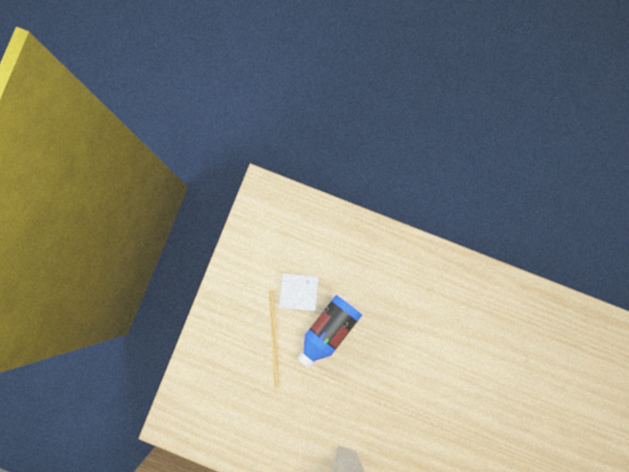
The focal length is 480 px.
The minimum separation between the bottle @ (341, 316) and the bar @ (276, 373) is 4.4 cm.
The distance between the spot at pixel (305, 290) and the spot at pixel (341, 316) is 8.8 cm.
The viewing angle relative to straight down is 7°.
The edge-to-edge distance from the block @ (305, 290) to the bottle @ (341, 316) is 1.2 cm.
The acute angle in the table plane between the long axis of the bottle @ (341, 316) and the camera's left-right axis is 52°.
